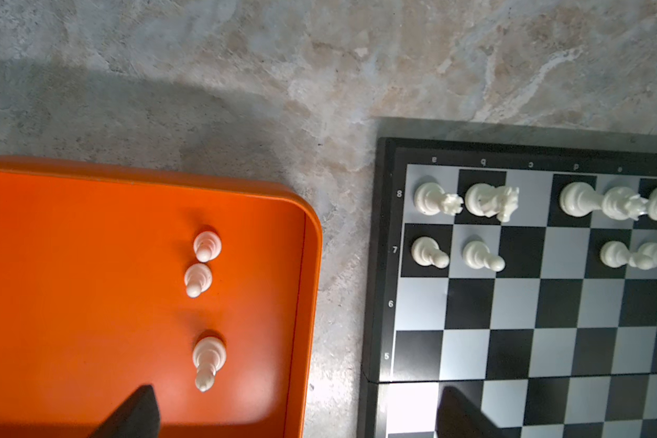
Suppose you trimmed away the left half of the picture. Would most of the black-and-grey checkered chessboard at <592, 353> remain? yes
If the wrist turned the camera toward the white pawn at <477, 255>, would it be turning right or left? right
